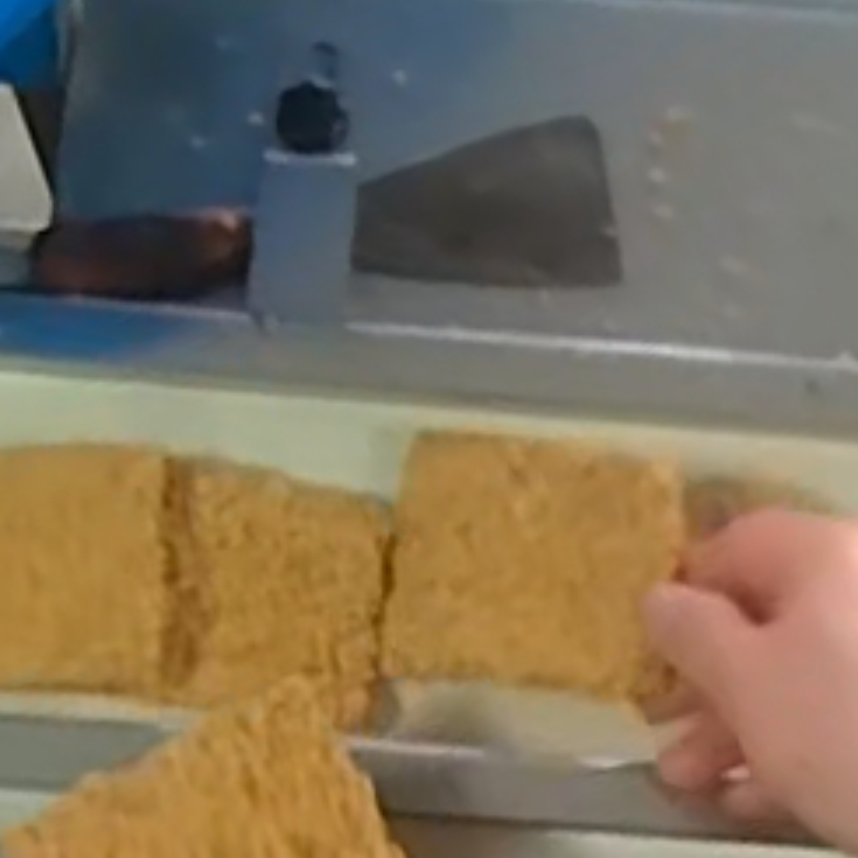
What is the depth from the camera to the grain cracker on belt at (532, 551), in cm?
57.6
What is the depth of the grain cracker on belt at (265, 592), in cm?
58.9
